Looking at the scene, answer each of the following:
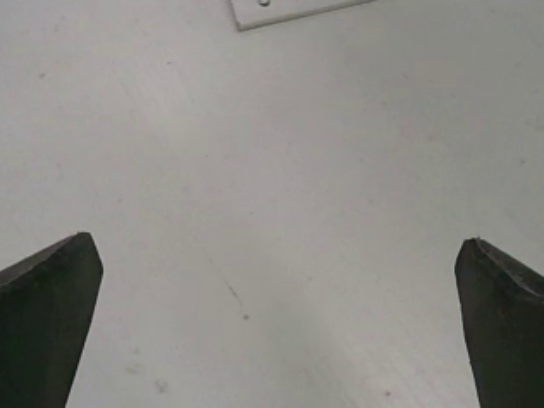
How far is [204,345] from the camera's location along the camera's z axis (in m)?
0.313

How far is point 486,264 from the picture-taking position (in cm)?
13.0

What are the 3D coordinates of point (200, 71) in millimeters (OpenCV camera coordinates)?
(-39, -74, 376)

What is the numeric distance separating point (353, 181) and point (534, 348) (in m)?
0.241

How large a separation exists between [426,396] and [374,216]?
8.8 cm

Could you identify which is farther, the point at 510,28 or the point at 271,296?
the point at 510,28

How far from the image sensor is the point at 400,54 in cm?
37.1

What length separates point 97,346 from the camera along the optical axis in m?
0.317

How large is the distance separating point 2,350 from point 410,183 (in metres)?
0.258

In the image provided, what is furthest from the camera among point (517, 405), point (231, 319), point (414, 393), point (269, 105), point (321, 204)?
point (269, 105)

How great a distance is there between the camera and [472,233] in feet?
1.062

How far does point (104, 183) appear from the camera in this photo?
352 mm

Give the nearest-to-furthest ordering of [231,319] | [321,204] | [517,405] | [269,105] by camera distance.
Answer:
1. [517,405]
2. [231,319]
3. [321,204]
4. [269,105]

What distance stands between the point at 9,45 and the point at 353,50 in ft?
0.655

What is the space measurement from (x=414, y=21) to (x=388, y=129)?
0.074m

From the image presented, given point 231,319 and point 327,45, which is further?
point 327,45

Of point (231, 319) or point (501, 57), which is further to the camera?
point (501, 57)

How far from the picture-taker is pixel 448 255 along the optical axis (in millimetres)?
320

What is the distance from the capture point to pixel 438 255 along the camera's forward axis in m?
0.321

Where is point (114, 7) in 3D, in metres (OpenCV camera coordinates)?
(-0.093, -0.117, 0.401)

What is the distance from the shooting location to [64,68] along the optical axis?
0.385 metres

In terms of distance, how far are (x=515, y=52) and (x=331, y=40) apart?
0.337ft

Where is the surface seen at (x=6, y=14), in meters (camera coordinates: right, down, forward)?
(-0.159, -0.113, 0.405)
